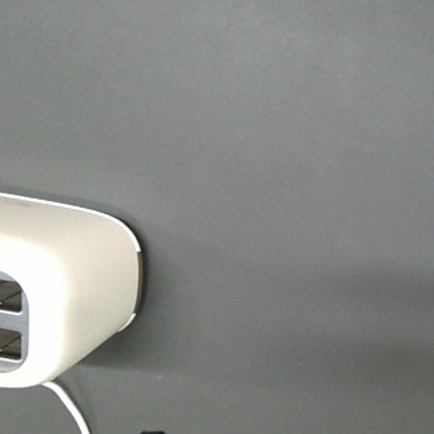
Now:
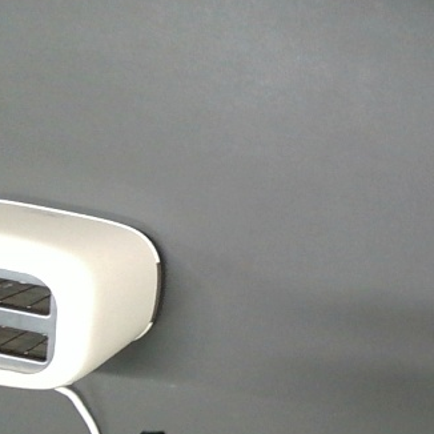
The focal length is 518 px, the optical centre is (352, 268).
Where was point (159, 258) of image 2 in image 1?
[139, 247]
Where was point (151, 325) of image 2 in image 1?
[134, 316]
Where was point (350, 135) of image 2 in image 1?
[336, 113]
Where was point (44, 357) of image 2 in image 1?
[19, 354]
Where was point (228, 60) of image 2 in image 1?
[204, 36]
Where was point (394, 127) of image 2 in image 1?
[382, 104]
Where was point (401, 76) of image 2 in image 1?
[388, 50]
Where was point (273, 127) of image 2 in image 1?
[254, 106]
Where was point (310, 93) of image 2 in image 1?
[293, 70]
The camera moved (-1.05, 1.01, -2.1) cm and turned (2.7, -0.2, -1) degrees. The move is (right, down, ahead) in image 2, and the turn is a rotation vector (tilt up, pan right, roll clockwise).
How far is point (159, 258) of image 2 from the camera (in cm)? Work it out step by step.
Match in image 1: (139, 247)
Lens distortion: small
Corrected for the turn = (139, 247) rotated by (-2.7, 0.2, 1) degrees = (142, 268)
Shift in x = 142 - 159 = -17 px
Pixels from centre = 142 - 352 = -210 px
Depth = (focal length * move right - pixels from centre * move ahead) / shift = (518 * (-1.05) - (-210) * (-2.1)) / (-17) = (-543.9 - 441) / (-17) = -984.9 / (-17) = 57.9 cm
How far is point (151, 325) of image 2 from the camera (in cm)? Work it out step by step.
Match in image 1: (134, 316)
Lens distortion: small
Corrected for the turn = (134, 316) rotated by (-2.7, 0.2, 1) degrees = (134, 337)
Shift in x = 134 - 151 = -17 px
Pixels from centre = 134 - 352 = -218 px
Depth = (focal length * move right - pixels from centre * move ahead) / shift = (518 * (-1.05) - (-218) * (-2.1)) / (-17) = (-543.9 - 457.8) / (-17) = -1001.7 / (-17) = 58.9 cm
